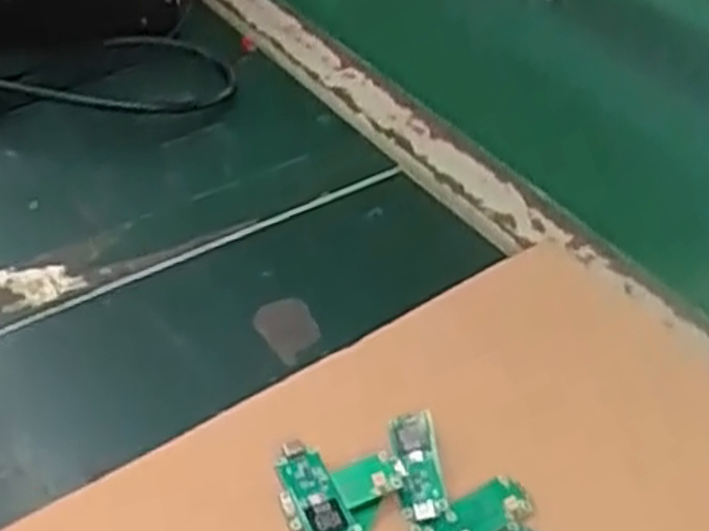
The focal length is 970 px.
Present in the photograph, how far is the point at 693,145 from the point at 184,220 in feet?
1.583

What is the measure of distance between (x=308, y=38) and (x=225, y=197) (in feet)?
0.550

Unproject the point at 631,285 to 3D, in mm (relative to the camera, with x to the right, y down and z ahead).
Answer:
(138, 10, 499)

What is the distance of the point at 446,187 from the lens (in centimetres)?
56.0

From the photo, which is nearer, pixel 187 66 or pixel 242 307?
pixel 242 307

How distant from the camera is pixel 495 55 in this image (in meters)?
0.801

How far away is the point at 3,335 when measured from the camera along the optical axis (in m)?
0.461

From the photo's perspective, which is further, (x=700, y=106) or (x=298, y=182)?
(x=700, y=106)

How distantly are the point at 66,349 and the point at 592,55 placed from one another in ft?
1.655

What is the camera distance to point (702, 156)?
82.9cm

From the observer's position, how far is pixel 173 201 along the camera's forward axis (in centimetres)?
54.0

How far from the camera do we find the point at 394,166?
571mm

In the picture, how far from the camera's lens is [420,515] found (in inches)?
15.43

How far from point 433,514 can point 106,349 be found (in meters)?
0.189

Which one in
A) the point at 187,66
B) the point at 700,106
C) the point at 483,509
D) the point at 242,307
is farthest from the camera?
the point at 700,106

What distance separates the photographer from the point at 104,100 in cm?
56.4

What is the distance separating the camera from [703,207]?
0.845 metres

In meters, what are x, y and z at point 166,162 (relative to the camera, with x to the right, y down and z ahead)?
(-0.110, -0.061, 0.565)

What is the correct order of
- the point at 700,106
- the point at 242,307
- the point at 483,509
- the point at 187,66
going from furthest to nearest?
the point at 700,106 → the point at 187,66 → the point at 242,307 → the point at 483,509

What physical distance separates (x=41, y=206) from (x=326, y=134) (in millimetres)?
176

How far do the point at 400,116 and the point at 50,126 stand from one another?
21.2 cm

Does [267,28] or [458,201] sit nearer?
[458,201]

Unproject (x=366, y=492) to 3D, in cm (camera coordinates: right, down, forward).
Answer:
(0.4, 9.0, 39.3)
